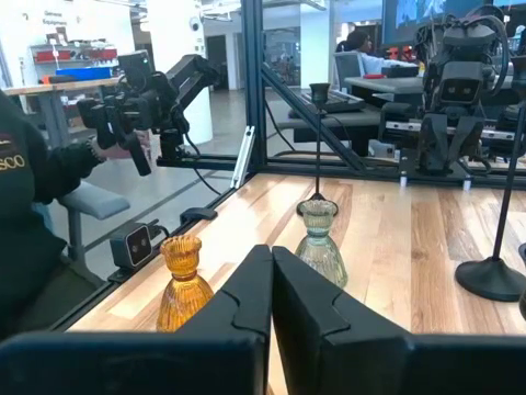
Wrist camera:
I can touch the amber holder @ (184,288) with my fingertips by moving 6.1 cm to the left, 13.8 cm down and 18.8 cm forward.
